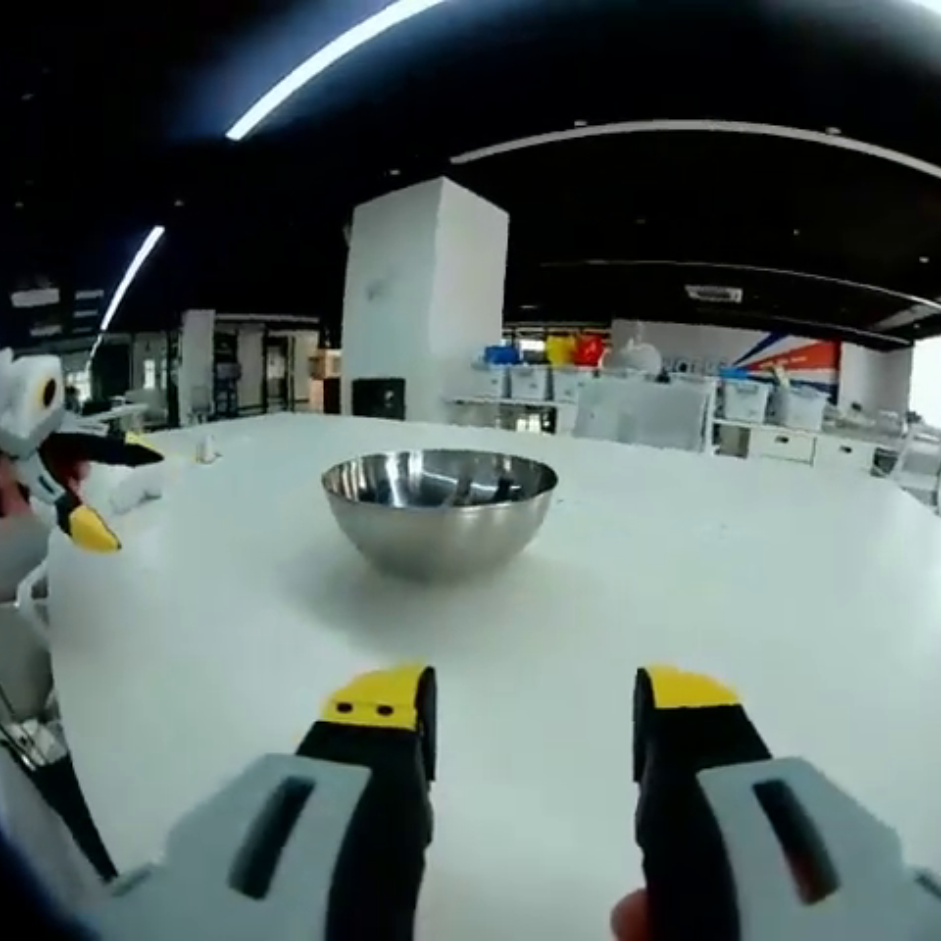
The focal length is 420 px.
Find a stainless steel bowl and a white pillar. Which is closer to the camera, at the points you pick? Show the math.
Stainless steel bowl: pixel (426, 514), depth: about 26.6 cm
White pillar: pixel (426, 265), depth: about 269.6 cm
Comparison: 26.6 < 269.6
Answer: stainless steel bowl
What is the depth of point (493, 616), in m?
0.296
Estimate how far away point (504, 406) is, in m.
3.018
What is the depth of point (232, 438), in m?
1.032
